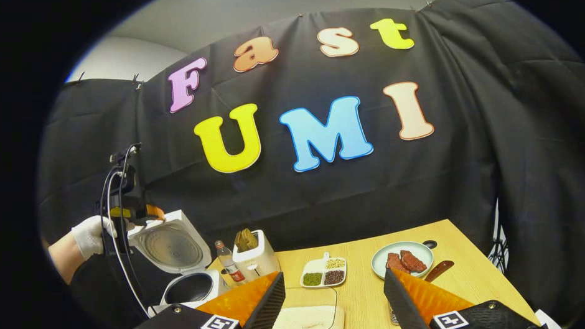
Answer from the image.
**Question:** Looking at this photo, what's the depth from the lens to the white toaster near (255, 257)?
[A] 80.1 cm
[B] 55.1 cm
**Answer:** [B] 55.1 cm

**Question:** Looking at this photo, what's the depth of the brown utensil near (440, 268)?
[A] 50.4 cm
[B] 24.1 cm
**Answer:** [B] 24.1 cm

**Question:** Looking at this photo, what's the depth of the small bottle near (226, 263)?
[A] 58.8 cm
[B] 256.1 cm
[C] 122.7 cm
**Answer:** [A] 58.8 cm

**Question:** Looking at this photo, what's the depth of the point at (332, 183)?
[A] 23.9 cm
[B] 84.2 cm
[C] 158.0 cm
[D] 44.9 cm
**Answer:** [B] 84.2 cm

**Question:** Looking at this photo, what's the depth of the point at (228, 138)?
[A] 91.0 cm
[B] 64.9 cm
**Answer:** [A] 91.0 cm

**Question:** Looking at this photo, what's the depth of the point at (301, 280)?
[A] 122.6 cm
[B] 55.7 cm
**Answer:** [B] 55.7 cm

